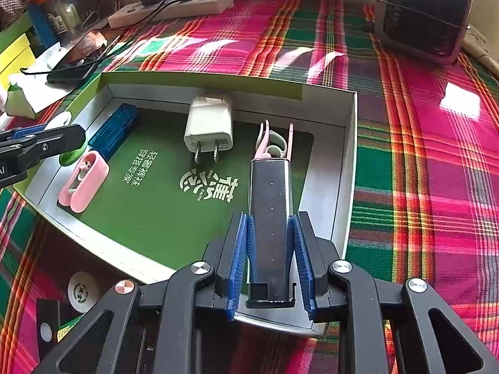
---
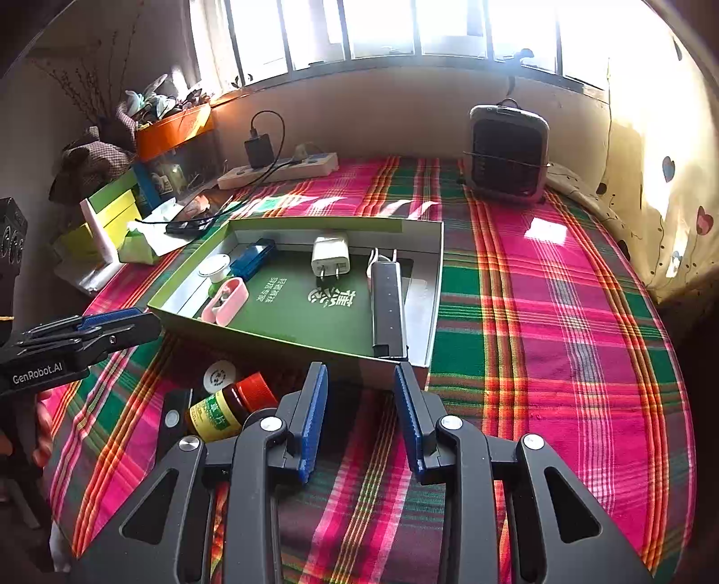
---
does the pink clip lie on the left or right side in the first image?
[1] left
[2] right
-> 1
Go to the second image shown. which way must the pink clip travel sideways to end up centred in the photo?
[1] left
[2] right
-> 2
